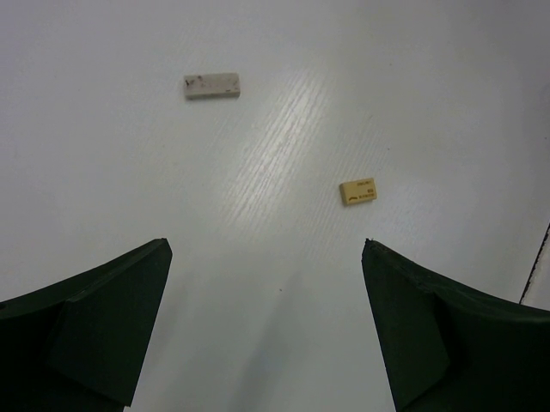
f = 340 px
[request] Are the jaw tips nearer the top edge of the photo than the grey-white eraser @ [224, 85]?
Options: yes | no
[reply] no
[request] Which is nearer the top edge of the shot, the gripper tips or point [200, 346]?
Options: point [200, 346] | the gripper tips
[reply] the gripper tips
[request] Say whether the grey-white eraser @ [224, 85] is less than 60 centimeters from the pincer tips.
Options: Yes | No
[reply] Yes
